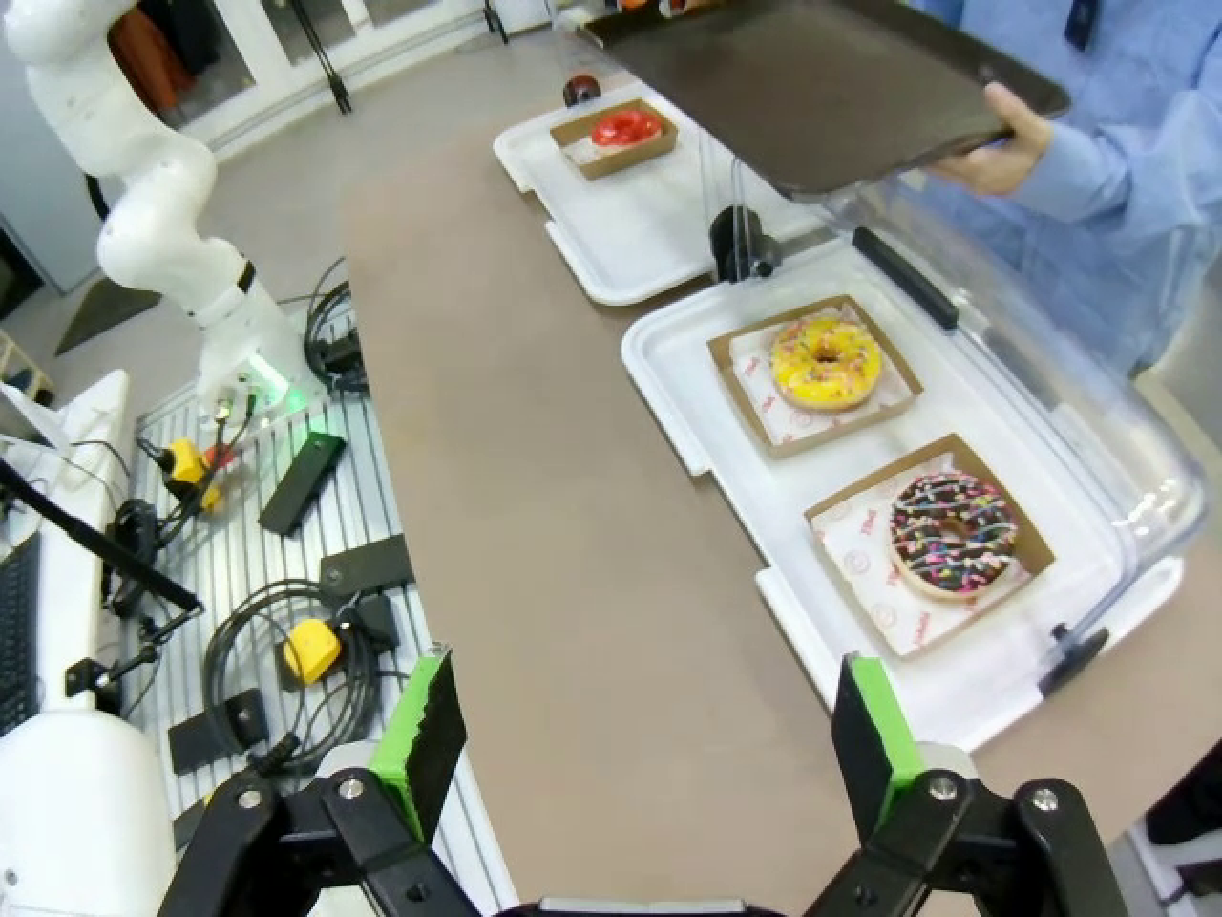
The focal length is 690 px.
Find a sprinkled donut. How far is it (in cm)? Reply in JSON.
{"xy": [951, 520], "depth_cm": 43.7}
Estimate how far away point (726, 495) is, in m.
0.54
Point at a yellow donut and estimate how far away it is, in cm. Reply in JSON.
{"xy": [825, 358], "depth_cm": 55.7}
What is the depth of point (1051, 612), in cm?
40.1
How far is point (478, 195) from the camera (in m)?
0.87
